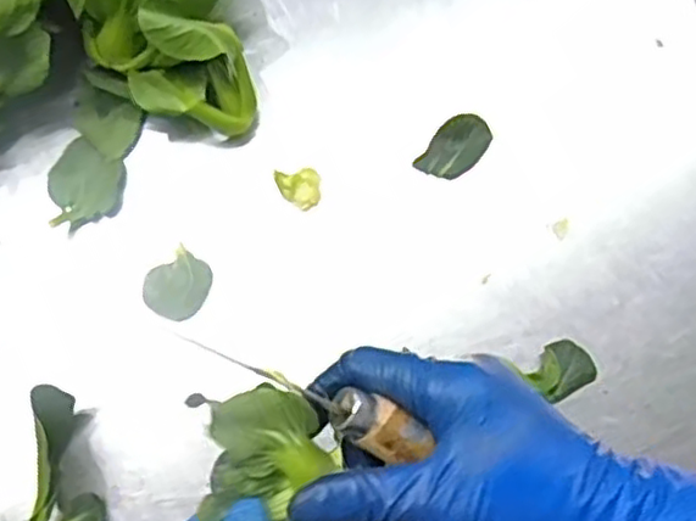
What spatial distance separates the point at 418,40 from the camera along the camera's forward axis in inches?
19.07

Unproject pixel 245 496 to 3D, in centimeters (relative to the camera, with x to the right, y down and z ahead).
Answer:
(-3.7, 8.6, 28.7)

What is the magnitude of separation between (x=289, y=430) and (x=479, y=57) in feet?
0.921

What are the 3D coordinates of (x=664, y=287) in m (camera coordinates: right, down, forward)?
(0.179, 0.016, 0.458)

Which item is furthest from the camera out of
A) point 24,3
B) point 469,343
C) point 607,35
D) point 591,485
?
point 607,35

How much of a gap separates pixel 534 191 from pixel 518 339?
88 mm

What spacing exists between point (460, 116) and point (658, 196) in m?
0.123

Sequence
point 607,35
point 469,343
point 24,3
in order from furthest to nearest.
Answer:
point 607,35, point 469,343, point 24,3

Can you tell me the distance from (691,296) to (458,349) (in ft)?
0.445

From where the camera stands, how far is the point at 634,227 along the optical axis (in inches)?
18.26

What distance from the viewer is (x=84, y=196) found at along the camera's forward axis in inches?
17.96

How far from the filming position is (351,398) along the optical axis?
28.9cm

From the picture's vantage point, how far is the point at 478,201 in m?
0.469

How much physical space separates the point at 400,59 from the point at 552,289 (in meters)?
0.164

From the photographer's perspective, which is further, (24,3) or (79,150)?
(79,150)

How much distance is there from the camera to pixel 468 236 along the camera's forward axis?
46.4 cm

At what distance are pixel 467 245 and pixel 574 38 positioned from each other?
0.482 feet

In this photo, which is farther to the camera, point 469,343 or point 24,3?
point 469,343

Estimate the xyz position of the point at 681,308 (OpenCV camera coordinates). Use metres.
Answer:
(0.187, 0.027, 0.456)

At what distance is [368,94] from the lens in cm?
47.6

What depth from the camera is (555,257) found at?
46.1cm

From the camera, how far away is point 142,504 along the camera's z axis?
16.87 inches
